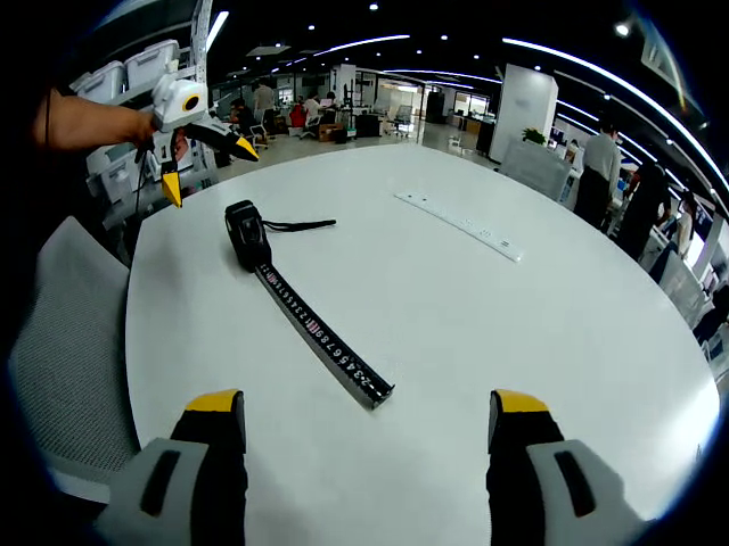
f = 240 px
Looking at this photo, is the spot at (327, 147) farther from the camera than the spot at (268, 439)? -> Yes
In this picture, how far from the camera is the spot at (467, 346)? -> Approx. 0.245 m
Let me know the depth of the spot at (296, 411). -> Approx. 0.185 m
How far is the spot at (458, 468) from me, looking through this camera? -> Approx. 0.150 m
